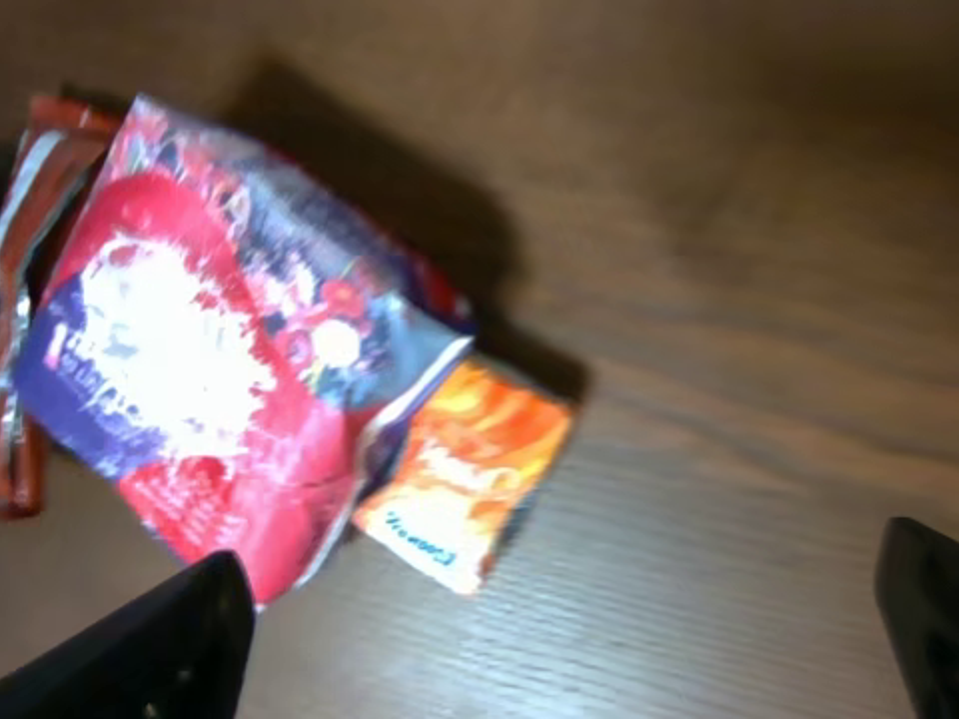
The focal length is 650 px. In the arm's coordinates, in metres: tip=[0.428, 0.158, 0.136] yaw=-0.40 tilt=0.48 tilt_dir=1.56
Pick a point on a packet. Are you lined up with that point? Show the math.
Packet: at (486, 428)
Where the gripper would land: (623, 458)
Error right in the picture ≈ -0.042 m
Error up in the picture ≈ 0.013 m
Picture right, in the arm's axes = (cos(yaw), sin(yaw)) = (cos(-0.40), sin(-0.40)) = (0.921, -0.389)
Picture up, in the arm's axes = (-sin(yaw), cos(yaw)) = (0.389, 0.921)
Move = error right · picture right + error up · picture up = -0.042 · (0.921, -0.389) + 0.013 · (0.389, 0.921) = (-0.034, 0.028) m
Goal = tip + move = (0.428, 0.158) + (-0.034, 0.028) = (0.394, 0.186) m
Length of the move = √((-0.034)² + 0.028²) = 0.044 m
Lined up (within 0.02 m)? 0.044 ≥ 0.02, so no
